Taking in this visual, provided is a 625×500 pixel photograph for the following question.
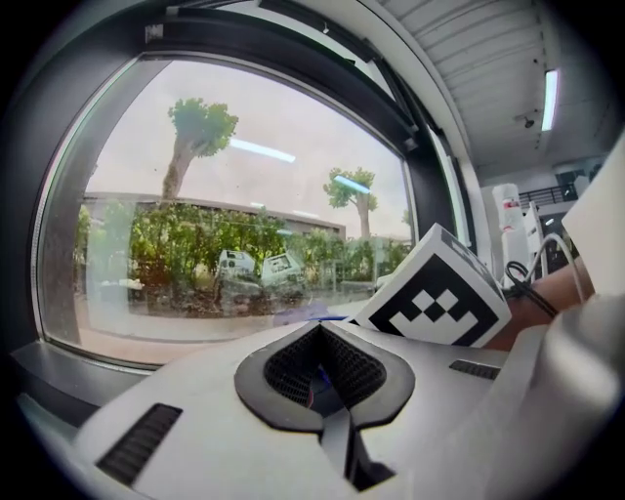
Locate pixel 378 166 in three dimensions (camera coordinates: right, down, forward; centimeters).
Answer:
(19.5, -25.5, 41.3)

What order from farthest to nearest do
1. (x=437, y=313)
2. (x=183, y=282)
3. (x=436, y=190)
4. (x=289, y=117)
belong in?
(x=436, y=190) → (x=289, y=117) → (x=183, y=282) → (x=437, y=313)

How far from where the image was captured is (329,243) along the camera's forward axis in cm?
30.8

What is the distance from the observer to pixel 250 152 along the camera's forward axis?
23.1cm

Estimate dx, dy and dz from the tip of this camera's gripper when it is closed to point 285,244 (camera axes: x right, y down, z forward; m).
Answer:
(-0.064, -0.058, 0.152)

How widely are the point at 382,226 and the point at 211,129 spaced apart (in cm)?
45.7

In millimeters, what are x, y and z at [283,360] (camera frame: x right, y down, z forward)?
(-18, 61, 66)

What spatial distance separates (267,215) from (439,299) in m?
0.25

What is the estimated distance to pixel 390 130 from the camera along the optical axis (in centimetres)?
38.5

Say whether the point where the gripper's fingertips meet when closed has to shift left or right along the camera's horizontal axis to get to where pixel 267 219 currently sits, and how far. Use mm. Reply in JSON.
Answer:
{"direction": "left", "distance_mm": 94}

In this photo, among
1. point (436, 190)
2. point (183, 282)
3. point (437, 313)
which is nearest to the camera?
point (437, 313)

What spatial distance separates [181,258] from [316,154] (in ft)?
1.08

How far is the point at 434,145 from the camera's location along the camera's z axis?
0.39 meters

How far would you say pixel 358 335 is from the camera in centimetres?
8.1

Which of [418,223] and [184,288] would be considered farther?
[418,223]

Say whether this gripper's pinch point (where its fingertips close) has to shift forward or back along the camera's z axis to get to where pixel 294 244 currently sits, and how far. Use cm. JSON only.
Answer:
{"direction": "forward", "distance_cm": 16.1}

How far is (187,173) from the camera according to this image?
0.589 feet

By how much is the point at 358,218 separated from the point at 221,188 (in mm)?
299

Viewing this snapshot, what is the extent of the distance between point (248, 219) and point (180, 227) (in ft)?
0.37

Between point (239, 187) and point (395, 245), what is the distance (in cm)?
42.7

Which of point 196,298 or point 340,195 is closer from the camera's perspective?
point 196,298

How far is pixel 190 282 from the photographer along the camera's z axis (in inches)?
7.40

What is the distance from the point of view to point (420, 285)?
65 millimetres

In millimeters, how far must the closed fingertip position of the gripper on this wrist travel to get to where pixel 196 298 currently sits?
219

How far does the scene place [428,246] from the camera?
0.202 ft

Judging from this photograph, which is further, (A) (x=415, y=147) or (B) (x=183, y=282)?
(A) (x=415, y=147)

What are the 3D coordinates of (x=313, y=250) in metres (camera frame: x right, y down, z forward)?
(-0.005, 0.007, 0.290)
